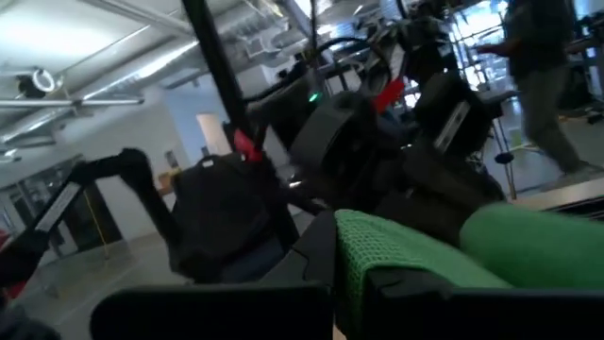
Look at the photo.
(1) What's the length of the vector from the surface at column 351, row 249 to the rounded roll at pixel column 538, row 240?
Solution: around 0.4 ft
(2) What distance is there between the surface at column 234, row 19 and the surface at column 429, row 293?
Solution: around 16.2 ft
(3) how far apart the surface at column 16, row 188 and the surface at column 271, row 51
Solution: around 14.4 ft
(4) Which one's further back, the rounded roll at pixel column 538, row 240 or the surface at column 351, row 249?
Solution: the rounded roll at pixel column 538, row 240
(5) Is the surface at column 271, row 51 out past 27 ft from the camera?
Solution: no
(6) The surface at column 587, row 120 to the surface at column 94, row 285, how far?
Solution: around 20.3 ft
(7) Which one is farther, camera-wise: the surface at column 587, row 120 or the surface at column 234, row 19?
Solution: the surface at column 234, row 19
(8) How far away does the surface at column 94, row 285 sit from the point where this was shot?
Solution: around 12.1 ft
